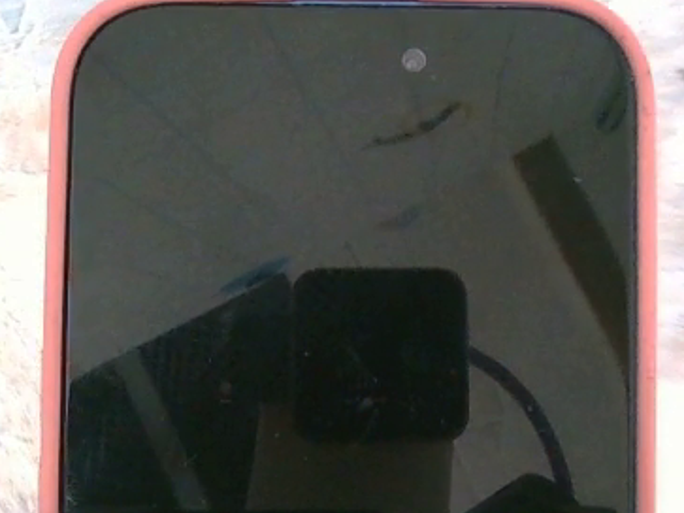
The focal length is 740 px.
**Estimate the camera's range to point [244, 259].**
approximately 3.4 in

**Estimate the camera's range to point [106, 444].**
approximately 3.3 in

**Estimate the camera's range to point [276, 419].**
approximately 3.3 in

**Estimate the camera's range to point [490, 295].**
approximately 3.4 in

